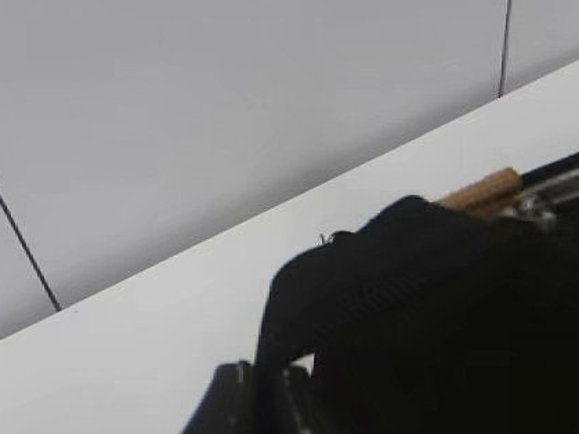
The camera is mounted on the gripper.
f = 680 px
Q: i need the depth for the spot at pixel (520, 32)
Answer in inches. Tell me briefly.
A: Seen from the camera, the spot at pixel (520, 32) lies at a depth of 22.8 inches.
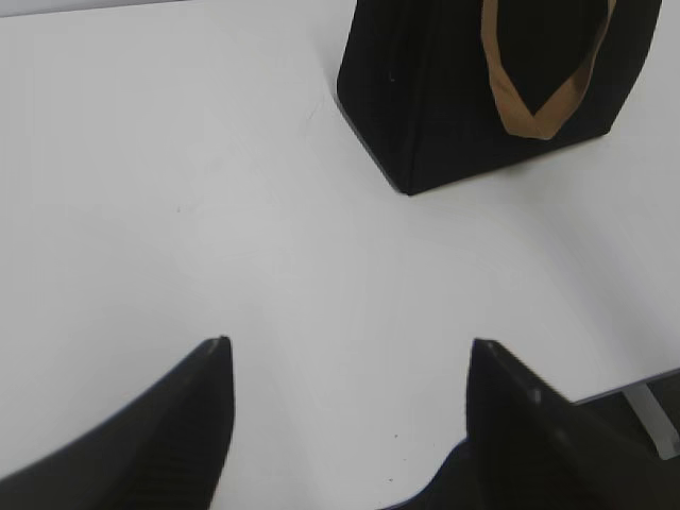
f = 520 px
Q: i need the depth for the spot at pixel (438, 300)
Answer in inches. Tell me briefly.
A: Seen from the camera, the spot at pixel (438, 300) lies at a depth of 16.0 inches.
